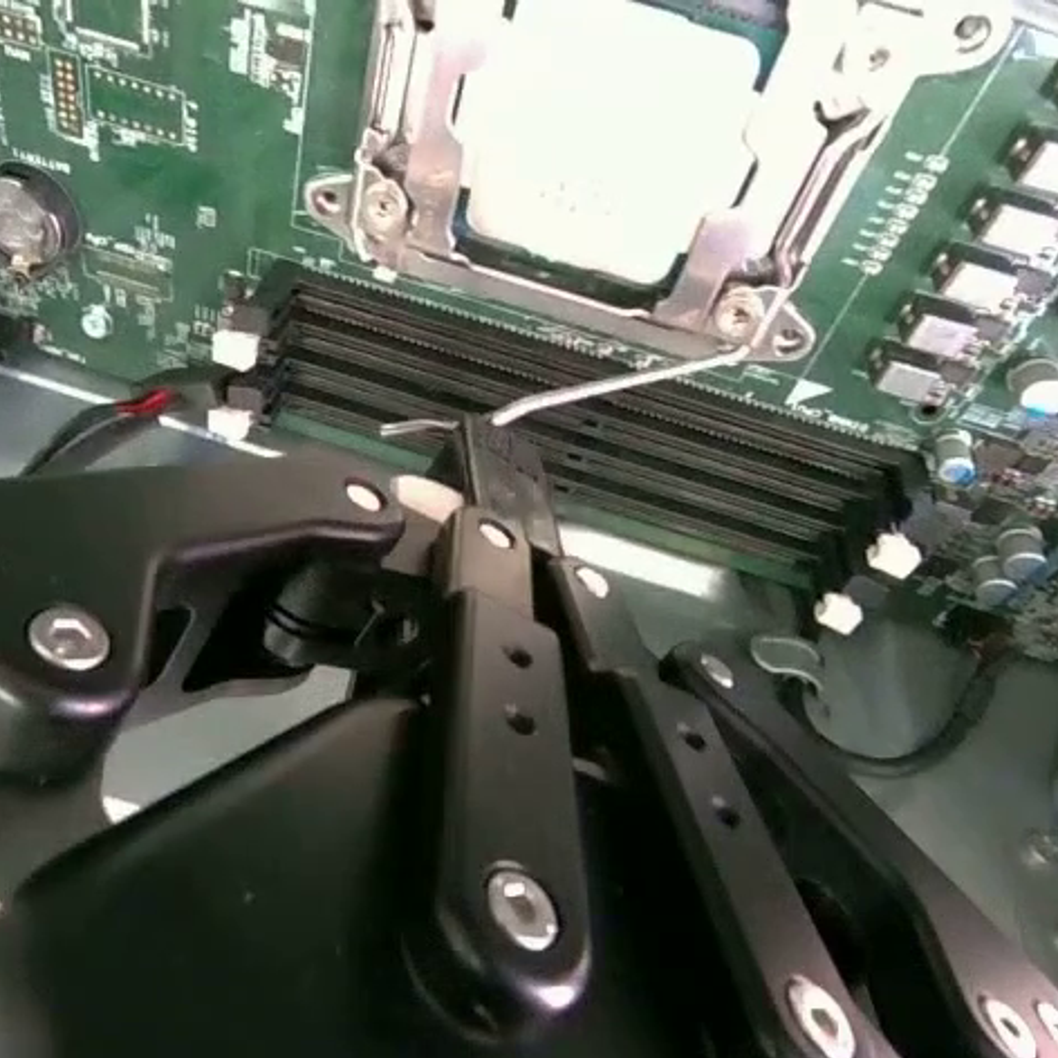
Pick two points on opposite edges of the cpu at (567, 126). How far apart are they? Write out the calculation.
Physical size ≈ 4.8 cm
Edges: (465, 101), (743, 170)
Size in pixels = √((743 − 465)² + (170 − 101)²) = 286 px
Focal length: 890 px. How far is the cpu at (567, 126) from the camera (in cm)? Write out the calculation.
Distance = focal length × physical size ÷ size in pixels = 890 × 4.8 ÷ 286 = 14.9 cm
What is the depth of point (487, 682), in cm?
8.7
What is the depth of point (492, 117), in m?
0.15
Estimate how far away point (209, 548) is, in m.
0.09
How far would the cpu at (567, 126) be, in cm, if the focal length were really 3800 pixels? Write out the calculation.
Distance = focal length × physical size ÷ size in pixels = 3800 × 4.8 ÷ 286 = 63.8 cm
